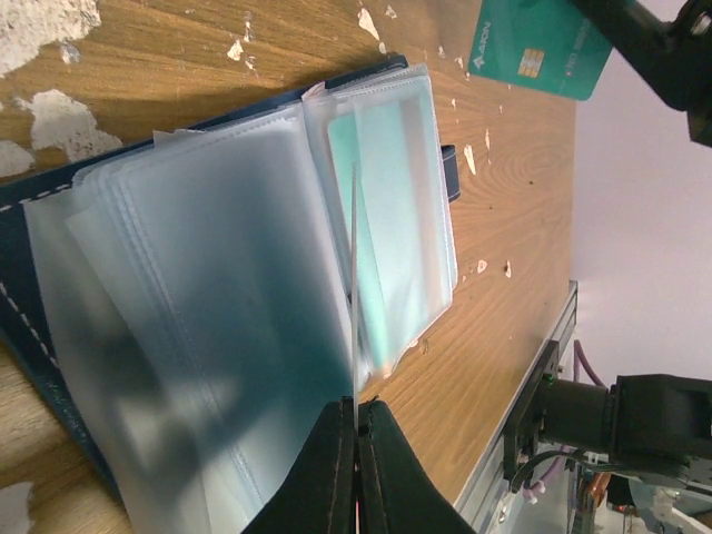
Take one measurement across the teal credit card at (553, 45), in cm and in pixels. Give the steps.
Physical size ~ 5.2 cm
Edge pixels: (477, 27), (606, 58)
Size in the image = sqrt((606 - 477)**2 + (58 - 27)**2) = 133 px
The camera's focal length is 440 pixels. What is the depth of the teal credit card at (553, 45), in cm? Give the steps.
Distance from the camera = focal length * physical size / size in the image = 440 * 5.2 / 133 = 17.2 cm
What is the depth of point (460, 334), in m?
0.256
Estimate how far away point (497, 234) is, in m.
0.307
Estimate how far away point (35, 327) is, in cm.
7.3
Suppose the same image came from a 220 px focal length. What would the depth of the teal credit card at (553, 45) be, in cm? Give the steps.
Distance from the camera = focal length * physical size / size in the image = 220 * 5.2 / 133 = 8.6 cm
